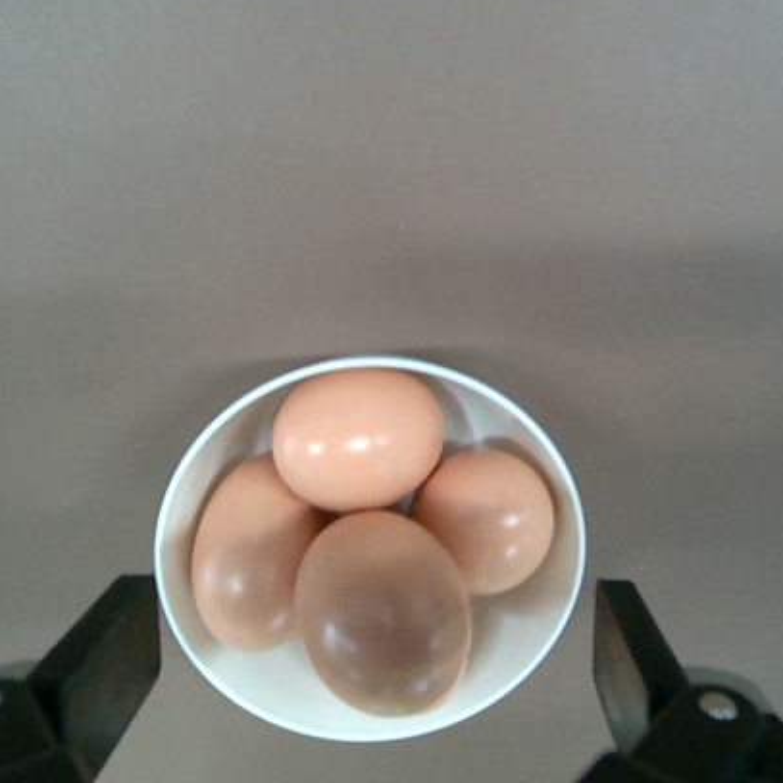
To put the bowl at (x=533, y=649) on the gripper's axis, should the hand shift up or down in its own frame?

down

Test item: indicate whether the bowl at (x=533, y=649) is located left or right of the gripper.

right

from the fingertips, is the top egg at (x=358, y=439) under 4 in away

yes

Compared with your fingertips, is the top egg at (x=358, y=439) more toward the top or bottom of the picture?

top

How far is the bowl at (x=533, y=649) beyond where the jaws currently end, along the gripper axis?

5 cm

